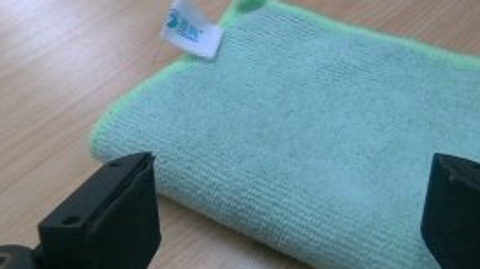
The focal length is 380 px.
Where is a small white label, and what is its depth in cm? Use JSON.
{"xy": [190, 32], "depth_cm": 17.5}
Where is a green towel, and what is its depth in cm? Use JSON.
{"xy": [294, 129], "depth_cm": 15.9}
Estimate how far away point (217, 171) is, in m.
0.143
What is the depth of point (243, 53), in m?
0.182
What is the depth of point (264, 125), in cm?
15.9
